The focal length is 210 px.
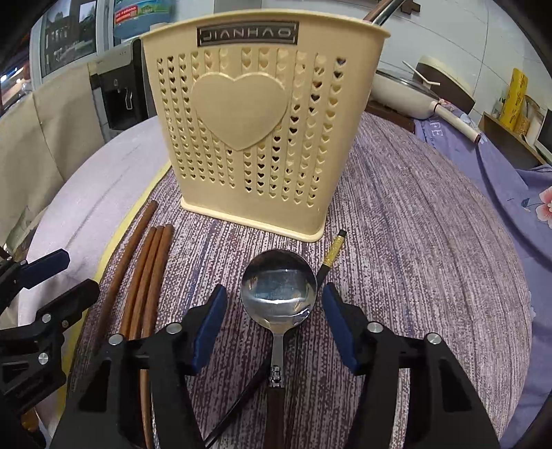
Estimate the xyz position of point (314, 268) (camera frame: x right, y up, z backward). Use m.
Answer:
(0.028, -0.026, -0.153)

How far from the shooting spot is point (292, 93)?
0.285 ft

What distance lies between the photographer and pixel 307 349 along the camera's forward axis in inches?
4.52

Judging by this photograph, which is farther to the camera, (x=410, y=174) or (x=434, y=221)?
(x=410, y=174)

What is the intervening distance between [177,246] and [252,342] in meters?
0.094

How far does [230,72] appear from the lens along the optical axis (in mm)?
83

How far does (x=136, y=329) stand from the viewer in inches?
4.14

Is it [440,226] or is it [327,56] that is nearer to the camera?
[327,56]

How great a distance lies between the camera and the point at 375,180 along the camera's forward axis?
0.776ft

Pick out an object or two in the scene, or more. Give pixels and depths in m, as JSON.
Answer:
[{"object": "metal spoon", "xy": [278, 287], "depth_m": 0.112}, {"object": "cream utensil holder", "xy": [255, 121], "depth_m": 0.103}, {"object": "black chopstick", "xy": [333, 252], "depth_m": 0.157}, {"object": "pan", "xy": [407, 90], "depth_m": 0.441}]

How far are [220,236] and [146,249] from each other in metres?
0.062

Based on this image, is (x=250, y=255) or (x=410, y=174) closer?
(x=250, y=255)

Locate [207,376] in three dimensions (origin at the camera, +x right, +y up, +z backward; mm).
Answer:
(-40, -84, -98)

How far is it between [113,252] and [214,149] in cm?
12.5

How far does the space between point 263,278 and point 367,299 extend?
0.080 meters

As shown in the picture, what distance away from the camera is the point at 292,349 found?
114 mm

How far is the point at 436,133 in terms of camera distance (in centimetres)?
47.8

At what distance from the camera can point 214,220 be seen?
0.176 m
